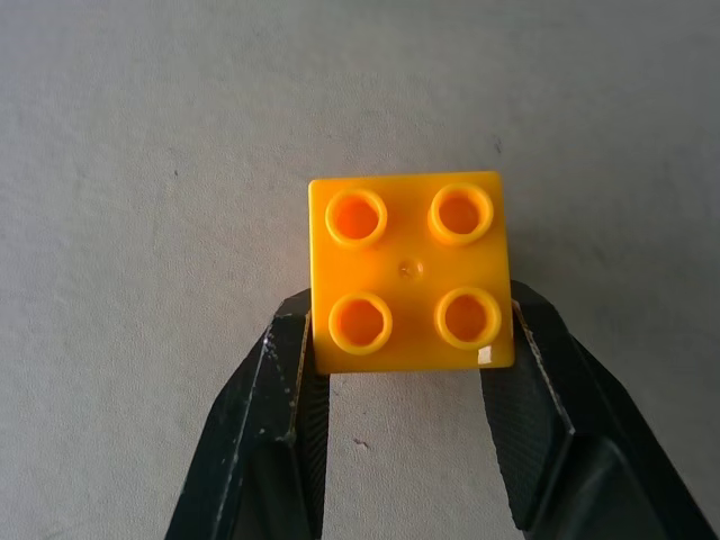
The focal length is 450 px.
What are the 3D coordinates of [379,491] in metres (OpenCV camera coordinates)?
(0.005, 0.053, 0.106)

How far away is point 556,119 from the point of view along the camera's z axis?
0.408ft

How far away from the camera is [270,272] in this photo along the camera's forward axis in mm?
119

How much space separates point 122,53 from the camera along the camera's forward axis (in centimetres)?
13.2

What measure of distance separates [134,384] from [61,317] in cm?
2.8

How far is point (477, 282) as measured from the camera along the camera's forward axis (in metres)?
0.075

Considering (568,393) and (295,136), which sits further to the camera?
(295,136)

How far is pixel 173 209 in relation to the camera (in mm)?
123

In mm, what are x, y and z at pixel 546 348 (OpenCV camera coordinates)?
(29, 12, 70)

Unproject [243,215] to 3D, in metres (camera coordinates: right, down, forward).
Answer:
(-0.032, -0.016, 0.122)

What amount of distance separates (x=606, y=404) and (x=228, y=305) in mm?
90

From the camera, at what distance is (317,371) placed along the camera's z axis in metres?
0.076

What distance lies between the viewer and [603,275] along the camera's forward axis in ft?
0.371

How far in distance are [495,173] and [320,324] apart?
0.041 metres

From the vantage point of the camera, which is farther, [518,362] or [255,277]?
[255,277]

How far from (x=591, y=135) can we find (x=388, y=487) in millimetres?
108

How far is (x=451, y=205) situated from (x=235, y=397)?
4.7cm

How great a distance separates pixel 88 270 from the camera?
12.1cm

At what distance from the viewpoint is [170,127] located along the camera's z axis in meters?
0.128

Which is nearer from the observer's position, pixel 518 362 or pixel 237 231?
pixel 518 362
